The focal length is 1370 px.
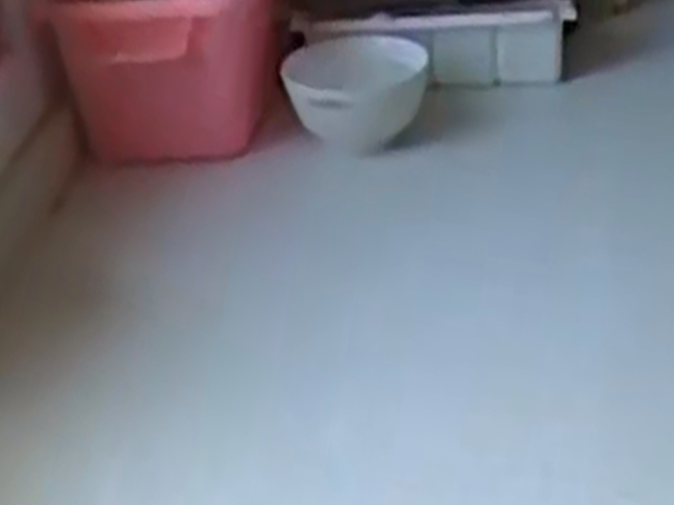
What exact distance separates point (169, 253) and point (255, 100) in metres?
0.164

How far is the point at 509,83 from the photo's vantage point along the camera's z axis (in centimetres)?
124.5

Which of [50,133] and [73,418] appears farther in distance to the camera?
[50,133]

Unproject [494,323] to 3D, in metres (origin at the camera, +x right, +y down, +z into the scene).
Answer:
(0.118, 0.053, 1.023)

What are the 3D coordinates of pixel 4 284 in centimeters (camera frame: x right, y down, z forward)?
(-23.1, 2.2, 95.9)

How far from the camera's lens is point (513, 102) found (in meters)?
1.251

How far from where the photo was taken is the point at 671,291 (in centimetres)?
99.2

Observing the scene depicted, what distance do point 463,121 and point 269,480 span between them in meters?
0.520

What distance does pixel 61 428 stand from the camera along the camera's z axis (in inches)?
35.94

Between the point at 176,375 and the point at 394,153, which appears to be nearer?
the point at 176,375

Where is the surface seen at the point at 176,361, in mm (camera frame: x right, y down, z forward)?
(-114, 77, 973)

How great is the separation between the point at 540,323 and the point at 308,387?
183mm

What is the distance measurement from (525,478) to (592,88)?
0.551 meters

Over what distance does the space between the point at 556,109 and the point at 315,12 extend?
235 millimetres

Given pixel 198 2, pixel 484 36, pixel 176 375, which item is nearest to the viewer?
pixel 176 375

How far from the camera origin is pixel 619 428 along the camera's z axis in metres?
0.854

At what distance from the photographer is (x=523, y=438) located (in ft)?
2.763

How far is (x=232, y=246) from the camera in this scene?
3.460 feet

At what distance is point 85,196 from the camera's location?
1.061 metres

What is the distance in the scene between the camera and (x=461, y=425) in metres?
0.868

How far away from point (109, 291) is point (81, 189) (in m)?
0.111

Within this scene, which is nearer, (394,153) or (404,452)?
(404,452)

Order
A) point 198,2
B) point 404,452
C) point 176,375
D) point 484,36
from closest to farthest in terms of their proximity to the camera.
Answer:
point 404,452, point 176,375, point 198,2, point 484,36
